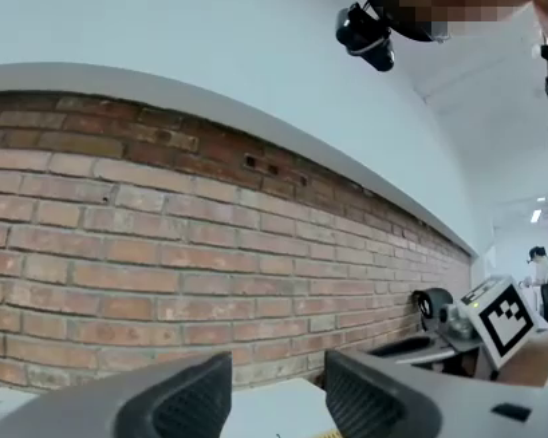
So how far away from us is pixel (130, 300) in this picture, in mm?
343 millimeters.
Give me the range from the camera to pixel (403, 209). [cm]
103.8 centimeters.
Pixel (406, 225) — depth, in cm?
The depth is 101.8 centimeters.
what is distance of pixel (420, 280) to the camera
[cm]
Somewhere near 99.7 centimeters.
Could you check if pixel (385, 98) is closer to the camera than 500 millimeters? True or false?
False.
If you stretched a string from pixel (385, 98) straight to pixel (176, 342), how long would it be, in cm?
Around 133.6 centimeters.
